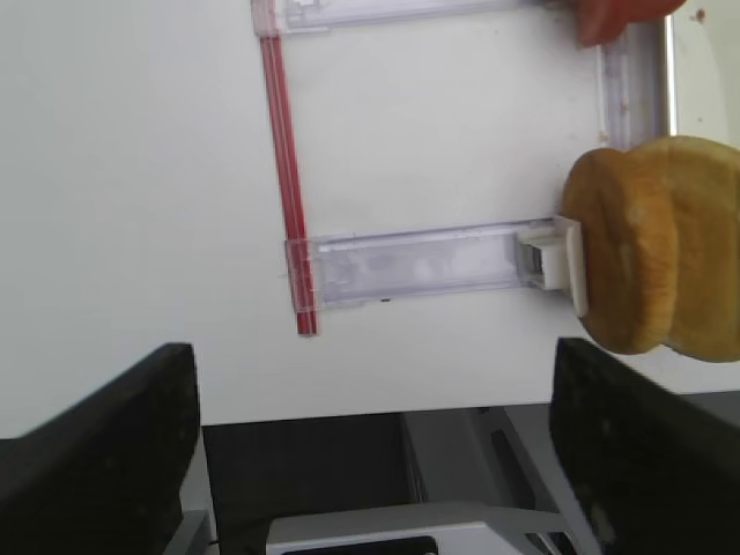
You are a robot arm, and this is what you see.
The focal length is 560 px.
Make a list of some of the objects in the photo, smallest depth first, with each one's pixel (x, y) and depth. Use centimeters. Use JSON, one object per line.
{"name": "brown bread slice", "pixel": [623, 206], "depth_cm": 21.3}
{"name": "brown bread slice", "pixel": [702, 176], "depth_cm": 22.7}
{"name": "white plastic clip", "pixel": [550, 258], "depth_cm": 25.2}
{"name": "clear plastic strip", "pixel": [348, 271], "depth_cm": 30.2}

